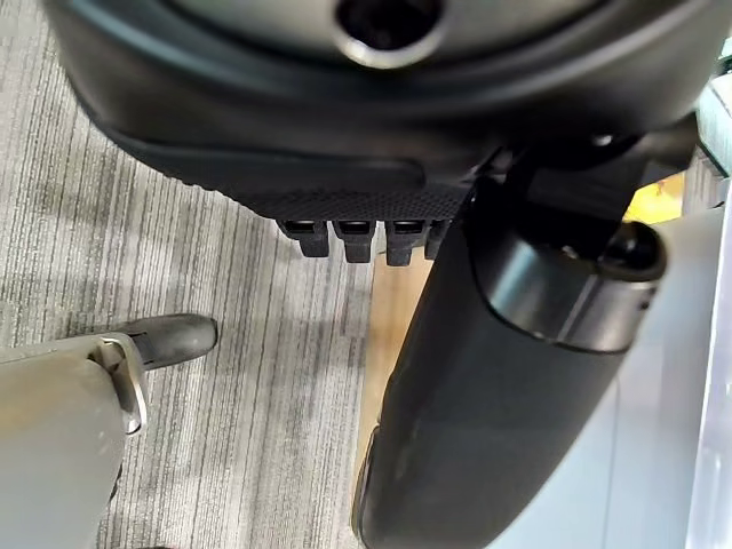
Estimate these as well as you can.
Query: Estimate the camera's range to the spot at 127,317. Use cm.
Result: About 46.7 cm.
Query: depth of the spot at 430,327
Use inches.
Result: About 3.4 in.
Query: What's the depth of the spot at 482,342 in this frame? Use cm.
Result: About 7.7 cm.
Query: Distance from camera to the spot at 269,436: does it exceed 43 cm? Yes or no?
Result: Yes.
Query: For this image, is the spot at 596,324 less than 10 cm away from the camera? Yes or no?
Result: Yes.
